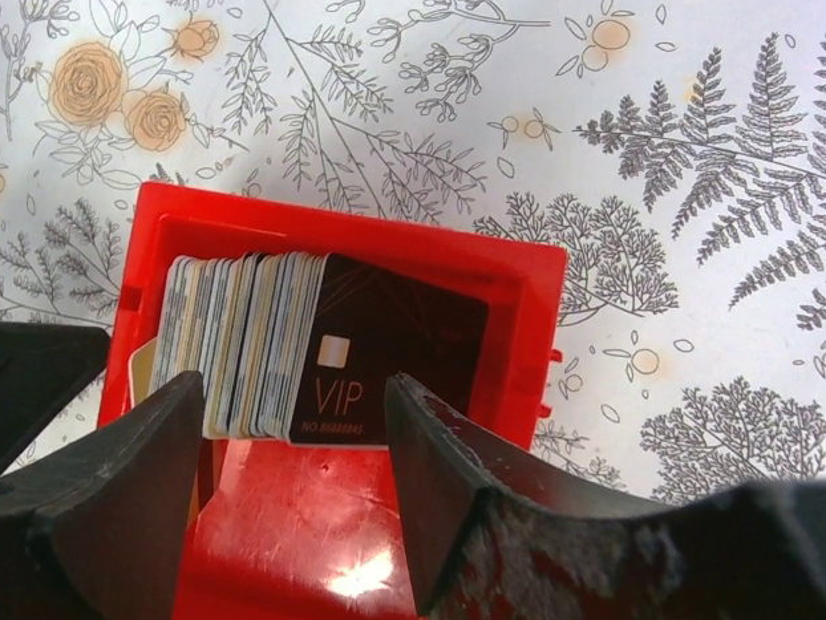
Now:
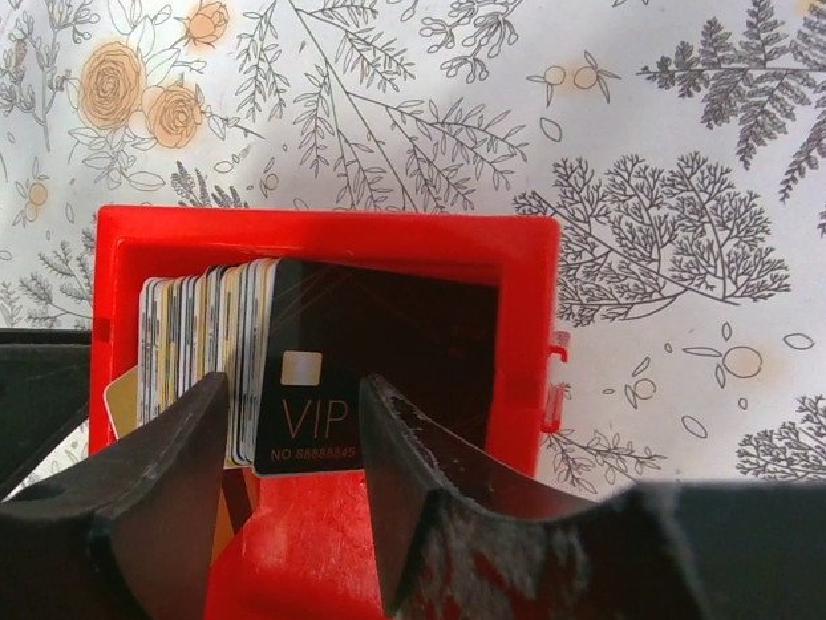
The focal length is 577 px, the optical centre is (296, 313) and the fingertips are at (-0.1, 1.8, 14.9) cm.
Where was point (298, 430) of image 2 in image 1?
[324, 406]
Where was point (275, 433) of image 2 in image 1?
[307, 407]
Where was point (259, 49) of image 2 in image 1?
[248, 69]
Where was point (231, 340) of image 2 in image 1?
[262, 322]
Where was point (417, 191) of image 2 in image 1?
[391, 210]
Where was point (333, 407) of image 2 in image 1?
[351, 389]
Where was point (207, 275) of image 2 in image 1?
[244, 260]
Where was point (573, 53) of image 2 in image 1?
[524, 108]
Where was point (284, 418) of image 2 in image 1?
[316, 395]
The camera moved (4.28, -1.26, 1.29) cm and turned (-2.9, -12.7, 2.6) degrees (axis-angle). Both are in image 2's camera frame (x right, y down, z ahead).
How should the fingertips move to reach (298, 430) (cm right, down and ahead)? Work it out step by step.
Match in image 1: (324, 406)
Lens distortion: small
Without the rotation = (324, 406) rotated by (2.9, 12.7, -2.6) degrees = (459, 375)
Shift in x = 459 - 298 = 161 px
Pixels from centre = 459 - 296 = 163 px
Depth = (focal length * move right - pixels from centre * move ahead) / shift = (577 * 4.28 - 163 * 1.29) / 161 = (2469.56 - 210.27) / 161 = 2259.29 / 161 = 14.0 cm
Right of the camera = (x - centre x) * depth / focal length = (298 - 296) * 14.0 / 577 = 0.0 cm
Down from the camera = (y - centre y) * depth / focal length = (430 - 313) * 14.0 / 577 = 2.8 cm
From the fingertips = (right, down, depth) - fingertips = (0.0, 2.8, 14.0) - (-0.1, 1.8, 14.9) = (0.1, 1.0, -0.9) cm
Between the fingers? yes
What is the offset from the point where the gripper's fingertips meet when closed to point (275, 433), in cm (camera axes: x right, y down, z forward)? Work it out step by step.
Match in image 1: (307, 407)
Lens distortion: small
Without the rotation = (307, 407) rotated by (2.9, 12.7, -2.6) degrees = (441, 376)
Shift in x = 441 - 275 = 166 px
Pixels from centre = 441 - 296 = 145 px
Depth = (focal length * move right - pixels from centre * move ahead) / shift = (577 * 4.28 - 145 * 1.29) / 166 = (2469.56 - 187.05) / 166 = 2282.51 / 166 = 13.8 cm
Right of the camera = (x - centre x) * depth / focal length = (275 - 296) * 13.8 / 577 = -0.5 cm
Down from the camera = (y - centre y) * depth / focal length = (433 - 313) * 13.8 / 577 = 2.9 cm
From the fingertips = (right, down, depth) - fingertips = (-0.5, 2.9, 13.8) - (-0.1, 1.8, 14.9) = (-0.4, 1.1, -1.1) cm
Between the fingers? yes
